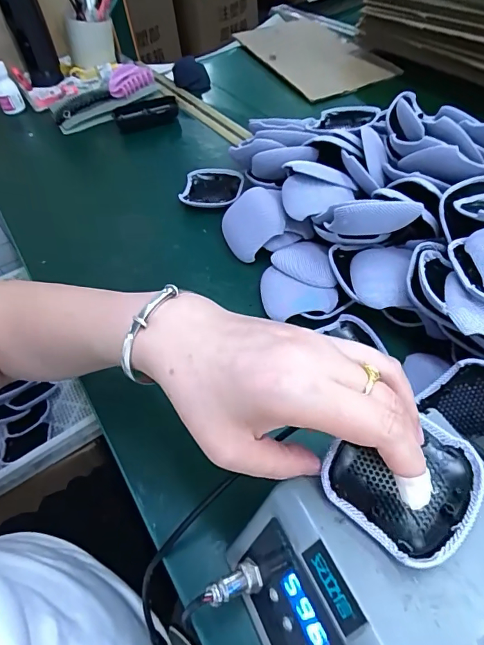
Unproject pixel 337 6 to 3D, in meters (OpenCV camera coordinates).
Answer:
(0.256, -0.844, 1.086)

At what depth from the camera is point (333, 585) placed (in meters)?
0.230

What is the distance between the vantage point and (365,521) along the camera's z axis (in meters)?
0.237

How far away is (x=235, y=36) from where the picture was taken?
3.229ft

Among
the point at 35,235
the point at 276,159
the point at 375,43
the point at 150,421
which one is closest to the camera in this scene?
the point at 150,421

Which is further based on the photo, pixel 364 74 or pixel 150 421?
pixel 364 74

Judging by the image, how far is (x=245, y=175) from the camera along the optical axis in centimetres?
57.9

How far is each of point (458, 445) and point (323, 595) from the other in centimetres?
11.4

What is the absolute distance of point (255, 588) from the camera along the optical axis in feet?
0.917

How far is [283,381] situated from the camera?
0.665ft

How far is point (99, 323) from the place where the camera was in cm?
28.6

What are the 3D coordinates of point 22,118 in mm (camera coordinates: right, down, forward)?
(-413, -384, 777)

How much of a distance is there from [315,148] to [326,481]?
0.390m

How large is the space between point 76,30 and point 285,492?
3.010ft

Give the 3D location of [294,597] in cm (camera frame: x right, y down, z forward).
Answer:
(3.0, 15.6, 25.5)

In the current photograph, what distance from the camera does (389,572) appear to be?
22.9cm

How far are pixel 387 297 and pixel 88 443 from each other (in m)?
0.577

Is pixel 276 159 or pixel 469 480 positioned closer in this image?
pixel 469 480

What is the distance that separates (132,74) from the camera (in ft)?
2.360

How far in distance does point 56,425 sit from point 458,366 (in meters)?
0.664

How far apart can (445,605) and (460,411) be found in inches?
6.12

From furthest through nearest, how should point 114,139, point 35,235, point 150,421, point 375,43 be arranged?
point 35,235 > point 375,43 > point 114,139 > point 150,421

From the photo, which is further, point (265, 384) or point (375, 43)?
point (375, 43)
